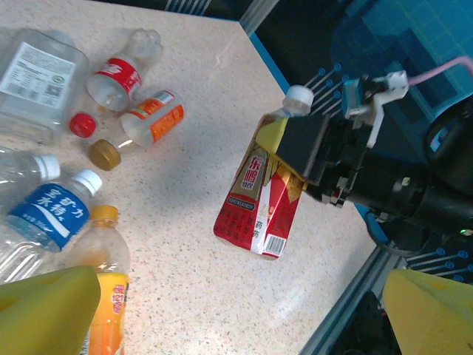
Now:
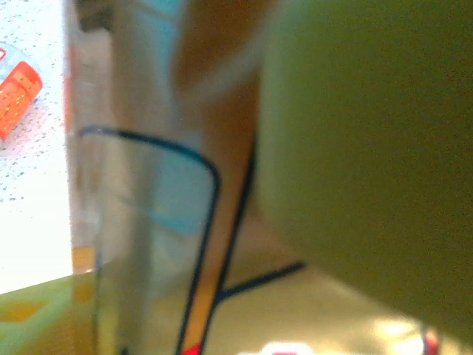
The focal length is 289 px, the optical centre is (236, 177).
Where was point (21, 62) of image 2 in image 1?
[179, 105]
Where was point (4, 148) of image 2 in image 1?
[146, 150]
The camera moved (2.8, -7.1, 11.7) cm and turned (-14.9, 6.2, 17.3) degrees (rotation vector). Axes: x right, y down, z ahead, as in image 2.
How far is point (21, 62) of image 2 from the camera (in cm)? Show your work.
In image 1: (179, 105)
Lens distortion: small
Corrected for the turn = (179, 105) rotated by (14.9, -6.2, -17.3) degrees = (105, 44)
Shift in x = 105 - 21 = 84 px
Pixels from centre = 105 - 236 = -131 px
Depth = (focal length × move right - pixels from centre × move ahead) / shift = (289 × 2.8 - (-131) × 11.7) / 84 = (809.2 - (-1532.7)) / 84 = 2341.9 / 84 = 27.9 cm
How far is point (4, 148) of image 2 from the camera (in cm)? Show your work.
In image 1: (146, 150)
Lens distortion: small
Corrected for the turn = (146, 150) rotated by (14.9, -6.2, -17.3) degrees = (89, 105)
Shift in x = 89 - 4 = 85 px
Pixels from centre = 89 - 236 = -147 px
Depth = (focal length × move right - pixels from centre × move ahead) / shift = (289 × 2.8 - (-147) × 11.7) / 85 = (809.2 - (-1719.9)) / 85 = 2529.1 / 85 = 29.8 cm
